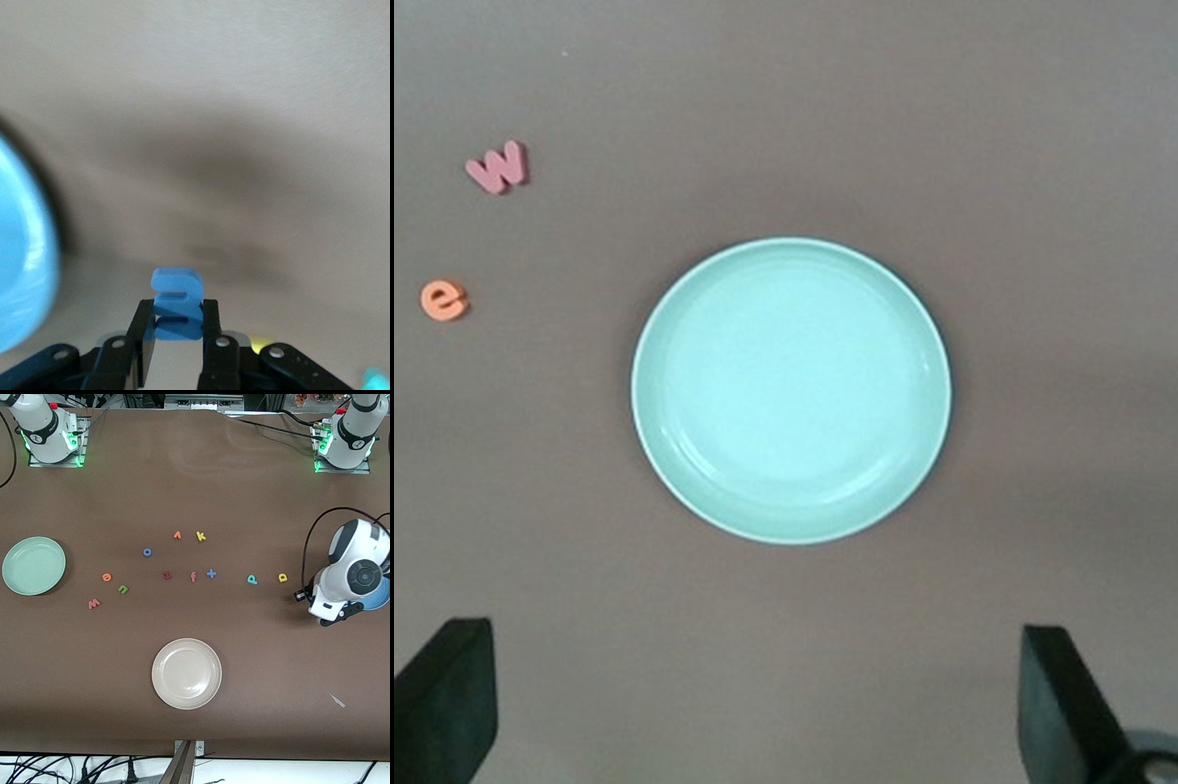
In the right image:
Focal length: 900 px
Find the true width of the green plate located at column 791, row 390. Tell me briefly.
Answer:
Maybe 0.198 m.
